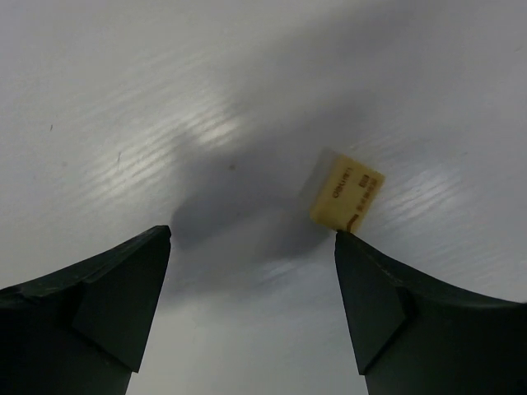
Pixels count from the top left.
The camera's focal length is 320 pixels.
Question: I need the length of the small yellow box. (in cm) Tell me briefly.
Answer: 3.2 centimeters, roughly.

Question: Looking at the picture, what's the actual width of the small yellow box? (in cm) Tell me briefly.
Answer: It measures about 2.3 centimeters.

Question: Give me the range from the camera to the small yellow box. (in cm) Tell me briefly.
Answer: Roughly 14.3 centimeters.

